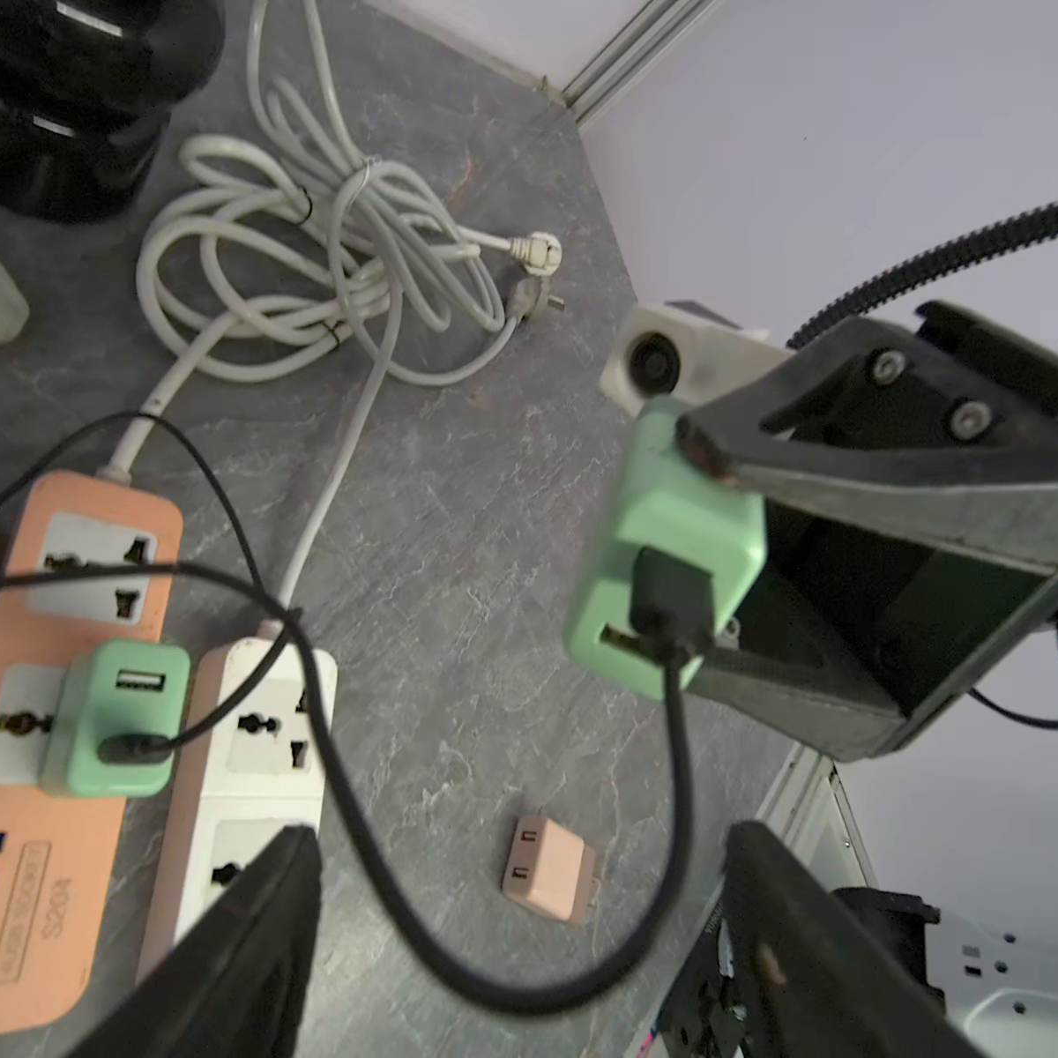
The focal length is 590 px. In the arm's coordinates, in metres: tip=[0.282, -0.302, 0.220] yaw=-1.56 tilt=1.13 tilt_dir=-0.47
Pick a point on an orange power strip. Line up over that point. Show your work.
Orange power strip: at (90, 825)
Where the gripper would land: (144, 846)
Gap right in the picture ≈ -0.026 m
Gap up in the picture ≈ 0.006 m
Picture right, in the arm's axes = (cos(yaw), sin(yaw)) = (cos(-1.56), sin(-1.56)) = (0.011, -1.000)
Picture up, in the arm's axes = (-sin(yaw), cos(yaw)) = (1.000, 0.011)
Move = gap right × picture right + gap up × picture up = -0.026 × (0.011, -1.000) + 0.006 × (1.000, 0.011) = (0.006, 0.026) m
New position = tip + move = (0.282, -0.302) + (0.006, 0.026) = (0.288, -0.276) m
Distance to move = √(0.006² + 0.026²) = 0.027 m
Lined up before moving (within 0.02 m)? 0.027 ≥ 0.02, so no
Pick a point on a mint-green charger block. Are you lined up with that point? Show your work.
Mint-green charger block: at (650, 508)
Where the gripper would land: (144, 846)
Gap right in the picture ≈ -0.002 m
Gap up in the picture ≈ 0.046 m
Picture right, in the arm's axes = (cos(yaw), sin(yaw)) = (cos(-1.56), sin(-1.56)) = (0.011, -1.000)
Picture up, in the arm's axes = (-sin(yaw), cos(yaw)) = (1.000, 0.011)
Move = gap right × picture right + gap up × picture up = -0.002 × (0.011, -1.000) + 0.046 × (1.000, 0.011) = (0.046, 0.003) m
New position = tip + move = (0.282, -0.302) + (0.046, 0.003) = (0.328, -0.299) m
Distance to move = √(0.046² + 0.003²) = 0.046 m
Lined up (within 0.02 m)? 0.046 ≥ 0.02, so no
